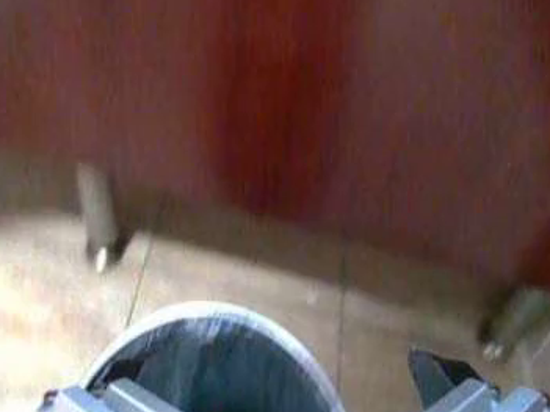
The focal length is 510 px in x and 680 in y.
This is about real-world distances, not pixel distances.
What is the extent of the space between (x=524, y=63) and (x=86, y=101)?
1.491ft

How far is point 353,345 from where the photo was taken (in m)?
0.796

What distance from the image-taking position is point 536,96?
0.483 meters

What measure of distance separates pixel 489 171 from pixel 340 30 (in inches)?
8.02

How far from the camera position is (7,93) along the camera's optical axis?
587 millimetres

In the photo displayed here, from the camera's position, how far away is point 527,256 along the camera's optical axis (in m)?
0.605

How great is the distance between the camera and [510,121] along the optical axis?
0.504m

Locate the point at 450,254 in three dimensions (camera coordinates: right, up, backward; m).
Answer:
(0.212, -0.044, -0.625)

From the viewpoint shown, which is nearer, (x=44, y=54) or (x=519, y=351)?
(x=44, y=54)

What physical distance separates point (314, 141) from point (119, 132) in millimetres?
230

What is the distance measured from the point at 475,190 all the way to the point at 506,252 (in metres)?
0.088

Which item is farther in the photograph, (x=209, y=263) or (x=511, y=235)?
(x=209, y=263)

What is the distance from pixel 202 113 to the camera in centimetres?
55.8

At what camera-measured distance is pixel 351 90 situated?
51.3 cm

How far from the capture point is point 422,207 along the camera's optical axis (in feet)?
1.936

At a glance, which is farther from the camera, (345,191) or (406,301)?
(406,301)

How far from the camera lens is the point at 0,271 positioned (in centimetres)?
78.3

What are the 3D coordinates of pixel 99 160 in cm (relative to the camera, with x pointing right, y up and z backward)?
(-21.8, 4.2, -62.5)

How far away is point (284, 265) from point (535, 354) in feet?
1.286

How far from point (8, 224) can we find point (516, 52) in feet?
2.493

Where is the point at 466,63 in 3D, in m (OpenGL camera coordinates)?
(0.177, 0.099, -0.476)
